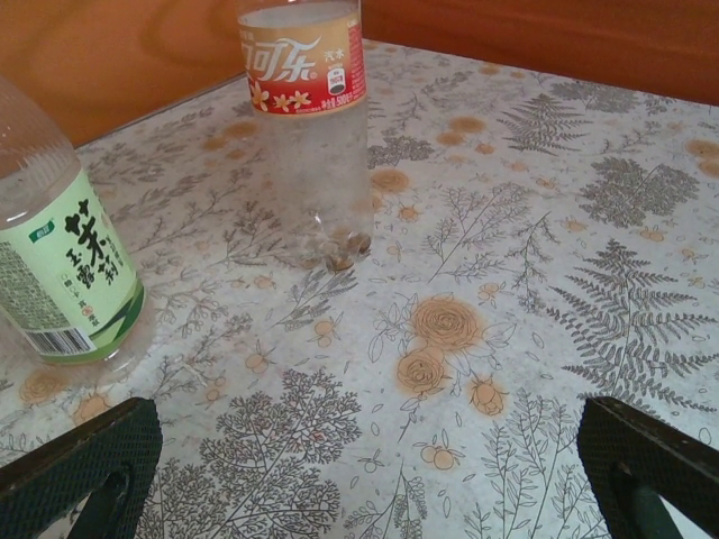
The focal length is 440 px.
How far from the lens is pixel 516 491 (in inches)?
8.12

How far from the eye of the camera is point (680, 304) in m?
0.288

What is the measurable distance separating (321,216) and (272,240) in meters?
0.068

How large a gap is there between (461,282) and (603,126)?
307mm

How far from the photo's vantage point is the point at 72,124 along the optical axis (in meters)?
0.506

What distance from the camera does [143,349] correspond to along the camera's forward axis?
272 millimetres

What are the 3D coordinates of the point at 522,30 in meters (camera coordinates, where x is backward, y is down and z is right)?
(-0.621, -0.340, 0.232)

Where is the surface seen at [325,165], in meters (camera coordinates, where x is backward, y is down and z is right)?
(-0.269, -0.063, -0.022)

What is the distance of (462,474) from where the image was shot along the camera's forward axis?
0.213 metres

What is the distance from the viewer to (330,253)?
0.316m

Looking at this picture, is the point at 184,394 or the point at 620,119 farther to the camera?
the point at 620,119

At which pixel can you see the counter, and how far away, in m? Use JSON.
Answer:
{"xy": [539, 225], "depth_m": 0.353}

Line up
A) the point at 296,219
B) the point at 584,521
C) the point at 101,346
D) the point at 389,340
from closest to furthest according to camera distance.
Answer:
the point at 584,521
the point at 101,346
the point at 389,340
the point at 296,219

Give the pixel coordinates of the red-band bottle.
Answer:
(306, 135)

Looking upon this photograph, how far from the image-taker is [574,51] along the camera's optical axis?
59.5 cm

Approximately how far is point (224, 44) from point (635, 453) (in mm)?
703

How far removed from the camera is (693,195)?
37.7cm

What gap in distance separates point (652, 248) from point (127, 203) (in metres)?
0.437

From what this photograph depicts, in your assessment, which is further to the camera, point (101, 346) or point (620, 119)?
point (620, 119)
